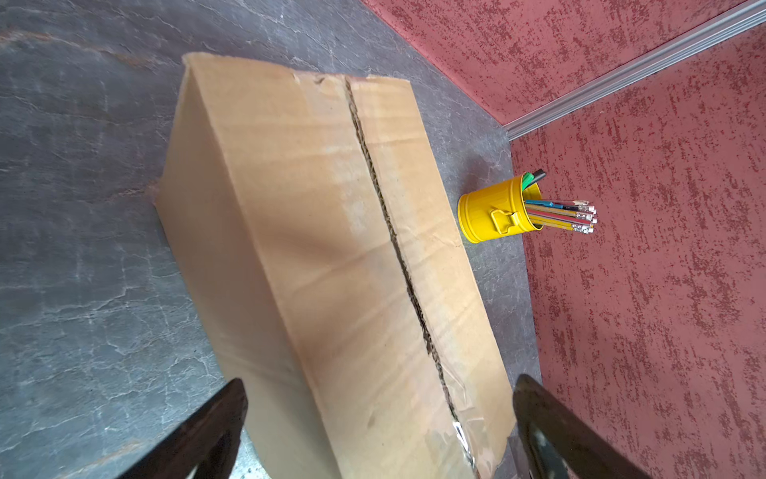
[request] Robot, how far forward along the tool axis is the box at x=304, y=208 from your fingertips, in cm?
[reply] roughly 4.2cm
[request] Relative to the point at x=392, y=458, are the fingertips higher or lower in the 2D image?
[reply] higher
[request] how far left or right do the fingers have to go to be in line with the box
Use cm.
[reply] left 2.9cm
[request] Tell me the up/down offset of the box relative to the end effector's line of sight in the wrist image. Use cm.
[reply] up 4.8cm
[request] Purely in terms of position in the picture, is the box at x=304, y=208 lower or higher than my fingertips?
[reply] higher
